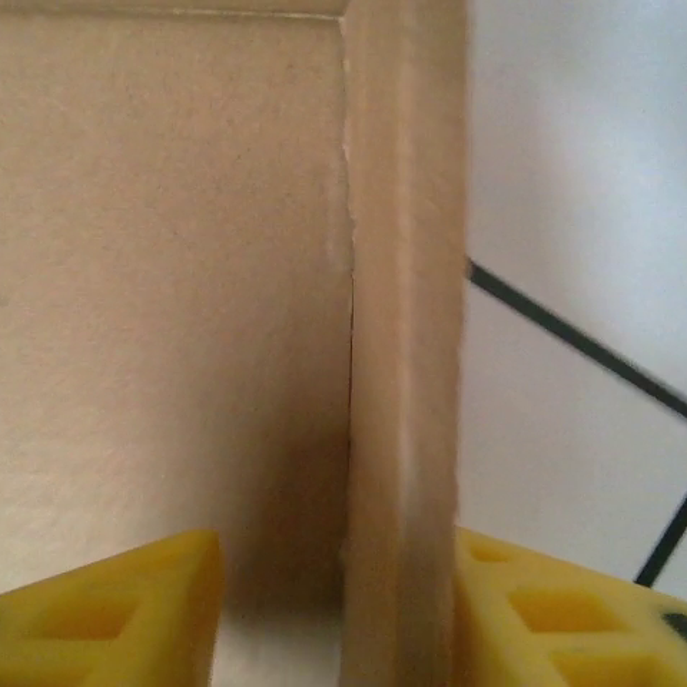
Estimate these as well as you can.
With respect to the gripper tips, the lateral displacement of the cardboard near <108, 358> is 4.1 centimeters to the left.
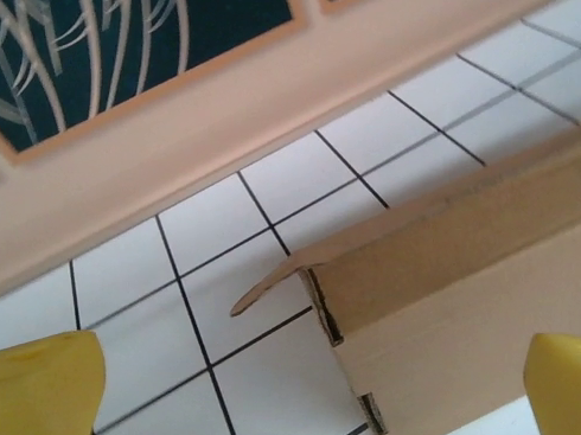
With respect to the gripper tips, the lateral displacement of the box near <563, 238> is 10.5 centimeters to the right.
